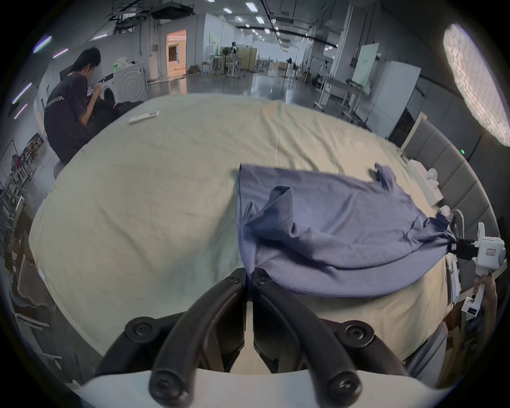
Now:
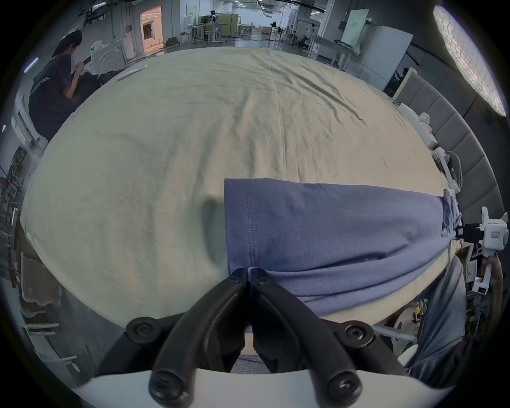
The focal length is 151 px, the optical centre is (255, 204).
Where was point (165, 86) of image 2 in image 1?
[168, 168]
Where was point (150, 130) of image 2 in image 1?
[154, 245]
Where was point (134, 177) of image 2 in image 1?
[146, 296]
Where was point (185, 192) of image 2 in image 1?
hidden
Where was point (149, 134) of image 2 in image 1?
[153, 250]
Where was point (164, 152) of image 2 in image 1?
[169, 280]
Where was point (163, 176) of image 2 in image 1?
[171, 306]
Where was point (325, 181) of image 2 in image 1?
hidden
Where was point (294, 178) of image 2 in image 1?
hidden
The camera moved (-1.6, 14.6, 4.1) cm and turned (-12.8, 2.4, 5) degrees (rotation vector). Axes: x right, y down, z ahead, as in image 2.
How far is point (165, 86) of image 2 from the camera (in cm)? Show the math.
Match in image 1: (168, 168)
Lens distortion: too large to triangulate
Depth ~ 24.1 cm
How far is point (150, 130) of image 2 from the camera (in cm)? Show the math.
Match in image 1: (154, 245)
Lens distortion: too large to triangulate
Depth ~ 17.2 cm
